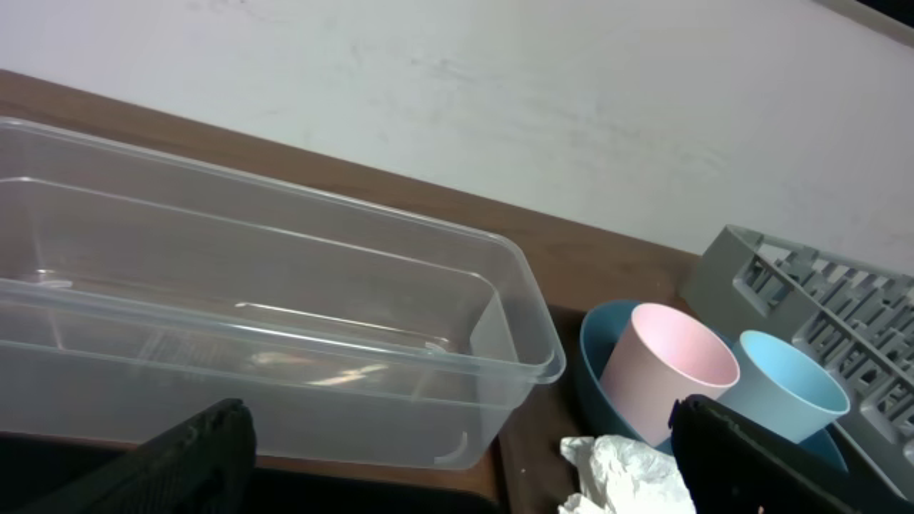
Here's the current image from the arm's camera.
What's the move from fingertips to the tissue, per gripper axis?
Options: right: 97 millimeters / down: 156 millimeters / forward: 109 millimeters | left: 97 millimeters / down: 156 millimeters / forward: 109 millimeters | left: 97 millimeters / up: 156 millimeters / forward: 109 millimeters | right: 97 millimeters / up: 156 millimeters / forward: 109 millimeters
=> right: 97 millimeters / down: 156 millimeters / forward: 109 millimeters
Which way, and how far, should the hand shift sideways to be centered on the tub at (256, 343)?
Options: right: 83 millimeters | left: 83 millimeters
=> left: 83 millimeters
What's the forward offset of the tub from the fingertips along the tool axis?
Options: 83 millimeters | 130 millimeters | 53 millimeters | 34 millimeters
=> 83 millimeters
